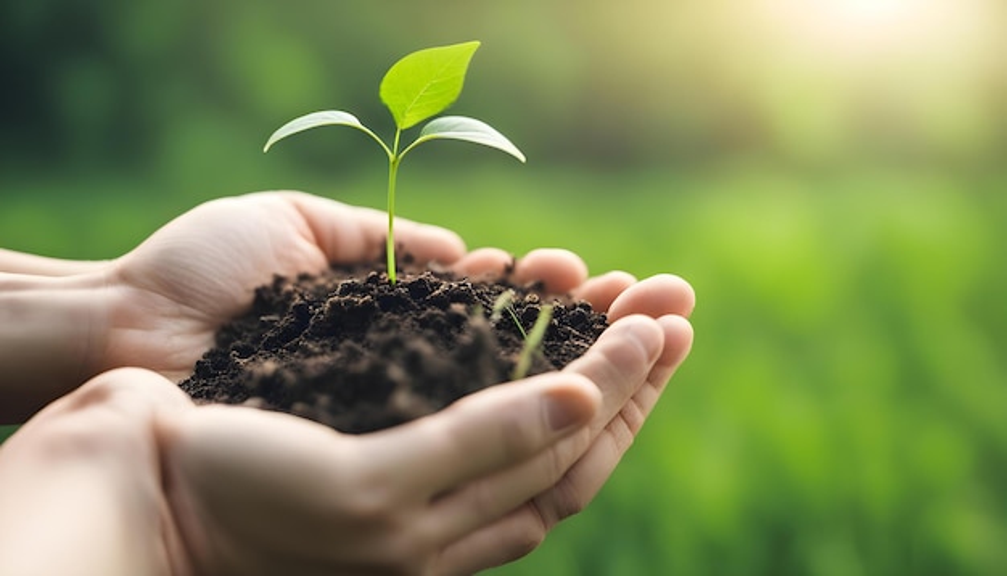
- how about pixel (258, 245), is it farther than 40 centimeters from the camera
True or false?
- true
- Please report the distance between the lens and the clump of dirt seen at (380, 346).
- 39.0 centimeters.
- how about the small sprout seen at (407, 110), is it farther than 20 centimeters from the camera
True or false?
- true
